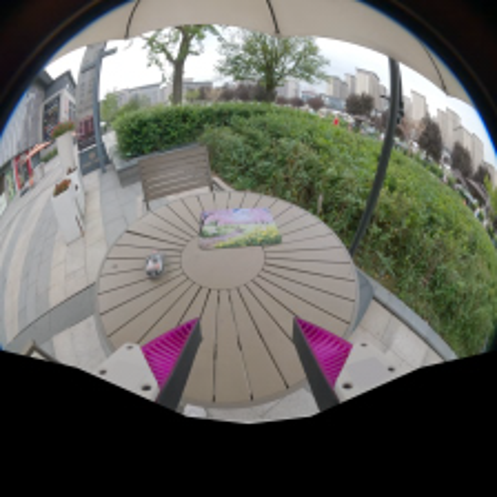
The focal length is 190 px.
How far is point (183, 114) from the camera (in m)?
2.849
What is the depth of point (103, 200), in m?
2.393
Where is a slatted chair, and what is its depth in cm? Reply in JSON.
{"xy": [178, 171], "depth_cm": 117.2}
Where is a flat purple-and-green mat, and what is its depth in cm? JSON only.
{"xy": [240, 225], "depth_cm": 68.0}
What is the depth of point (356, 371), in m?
0.070
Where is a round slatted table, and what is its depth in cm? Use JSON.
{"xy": [267, 300], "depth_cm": 46.6}
